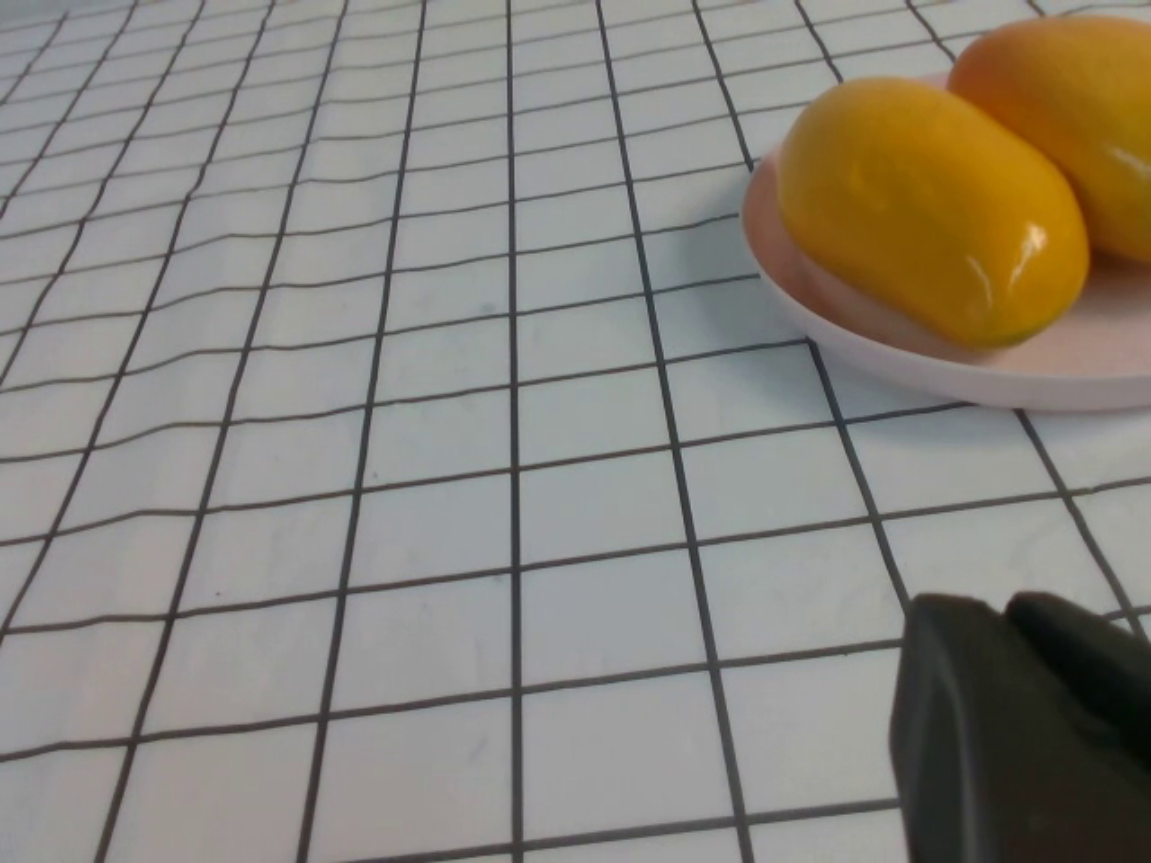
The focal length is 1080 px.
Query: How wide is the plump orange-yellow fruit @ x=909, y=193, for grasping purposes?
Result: About 5.9 centimetres.
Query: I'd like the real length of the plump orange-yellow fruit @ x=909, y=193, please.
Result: About 10.1 centimetres.
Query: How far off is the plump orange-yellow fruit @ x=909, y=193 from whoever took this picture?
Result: About 30.2 centimetres.
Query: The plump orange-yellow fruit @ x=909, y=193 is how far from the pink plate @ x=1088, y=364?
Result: About 7.2 centimetres.
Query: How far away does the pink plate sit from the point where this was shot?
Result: About 31.1 centimetres.
